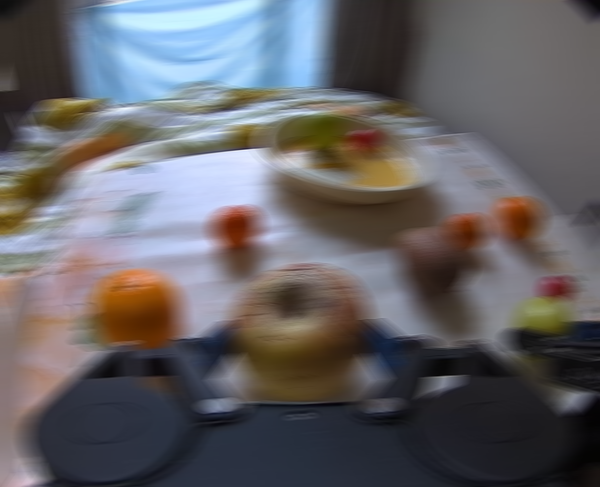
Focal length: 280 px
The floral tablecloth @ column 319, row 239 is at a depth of 236 millimetres.
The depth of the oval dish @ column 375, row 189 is 232 millimetres.
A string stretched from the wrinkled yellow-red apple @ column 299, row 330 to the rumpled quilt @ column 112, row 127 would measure 870 millimetres.
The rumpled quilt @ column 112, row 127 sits 622 millimetres from the camera.
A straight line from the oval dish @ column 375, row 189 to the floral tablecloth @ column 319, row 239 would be 66 millimetres long.
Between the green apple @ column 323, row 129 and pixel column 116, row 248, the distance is 256 millimetres.
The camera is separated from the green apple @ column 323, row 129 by 302 millimetres.
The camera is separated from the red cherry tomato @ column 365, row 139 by 329 millimetres.
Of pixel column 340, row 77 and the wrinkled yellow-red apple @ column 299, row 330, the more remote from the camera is pixel column 340, row 77.
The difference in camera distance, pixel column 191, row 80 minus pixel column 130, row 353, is 1067 millimetres.
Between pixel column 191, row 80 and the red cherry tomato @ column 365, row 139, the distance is 1305 millimetres.
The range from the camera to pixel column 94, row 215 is 242 millimetres.
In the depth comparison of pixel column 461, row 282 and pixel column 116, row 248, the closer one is pixel column 461, row 282.
